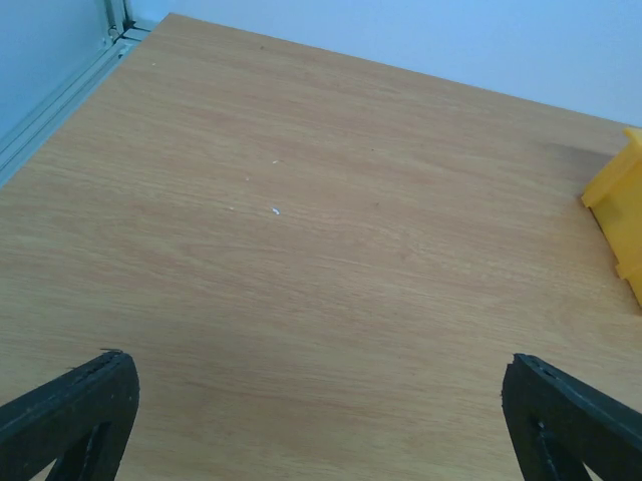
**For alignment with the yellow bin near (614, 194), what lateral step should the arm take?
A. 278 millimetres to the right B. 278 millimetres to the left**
A. 278 millimetres to the right

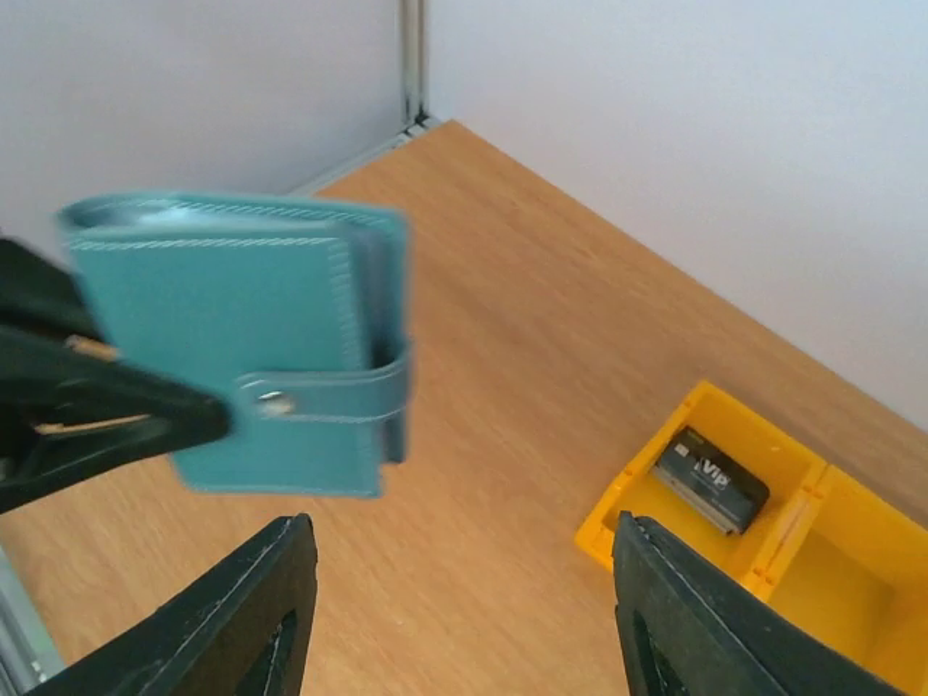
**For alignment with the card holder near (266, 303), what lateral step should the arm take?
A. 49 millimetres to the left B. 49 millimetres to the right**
A. 49 millimetres to the left

